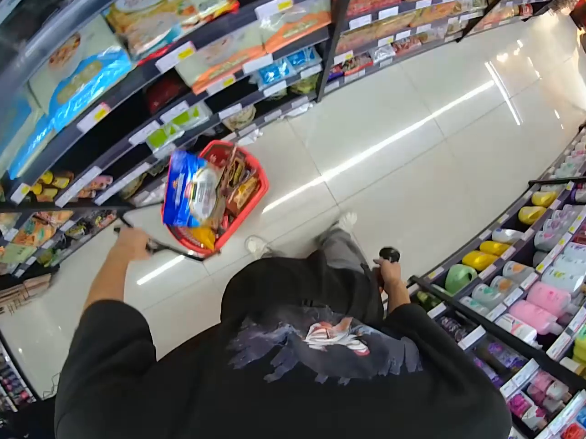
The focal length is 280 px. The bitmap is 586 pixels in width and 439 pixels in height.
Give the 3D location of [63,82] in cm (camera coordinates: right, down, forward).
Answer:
(-50.0, -29.8, 40.3)

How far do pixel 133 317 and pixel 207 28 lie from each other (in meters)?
0.596

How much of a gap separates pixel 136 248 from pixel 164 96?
0.477 metres

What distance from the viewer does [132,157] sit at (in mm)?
939

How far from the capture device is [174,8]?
1.391 ft

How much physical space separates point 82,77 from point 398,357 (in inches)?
29.28

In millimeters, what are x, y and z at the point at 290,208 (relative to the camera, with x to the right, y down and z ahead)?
(-15, -56, 1480)

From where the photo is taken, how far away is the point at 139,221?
119.9 cm

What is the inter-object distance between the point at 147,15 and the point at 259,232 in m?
1.134

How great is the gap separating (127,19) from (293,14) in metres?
0.459

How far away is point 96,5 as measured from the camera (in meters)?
0.256

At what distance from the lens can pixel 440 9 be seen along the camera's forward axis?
32.89 inches

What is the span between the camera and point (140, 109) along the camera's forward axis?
743mm

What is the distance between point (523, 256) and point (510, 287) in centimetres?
25.3

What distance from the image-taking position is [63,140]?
519 mm

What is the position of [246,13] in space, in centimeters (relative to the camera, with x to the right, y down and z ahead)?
(-9.9, -47.0, 50.5)

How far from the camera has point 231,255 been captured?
1.418m

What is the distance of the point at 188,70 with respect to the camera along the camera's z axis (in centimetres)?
65.3
